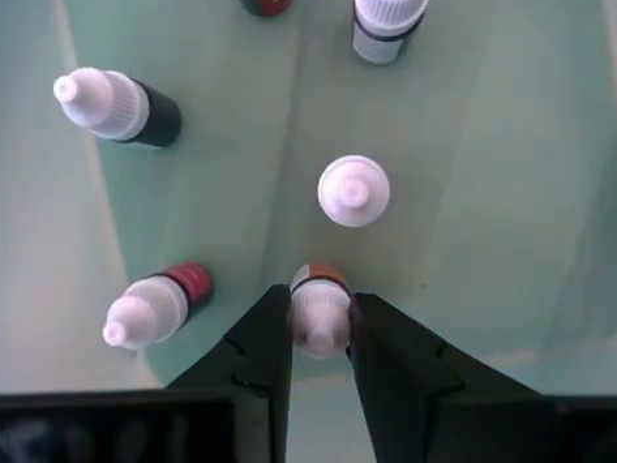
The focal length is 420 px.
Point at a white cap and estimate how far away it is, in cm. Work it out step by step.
Pixel: (354, 187)
Endpoints: (318, 191), (389, 191)
Size in pixels = 389 - 318 = 71 px
Actual size ≈ 1.7 cm
Depth = focal length × actual size / size in pixels = 420 × 1.7 / 71 = 10.1 cm
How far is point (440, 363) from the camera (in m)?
0.07
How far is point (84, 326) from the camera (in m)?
0.16
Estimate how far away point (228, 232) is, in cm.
14.6
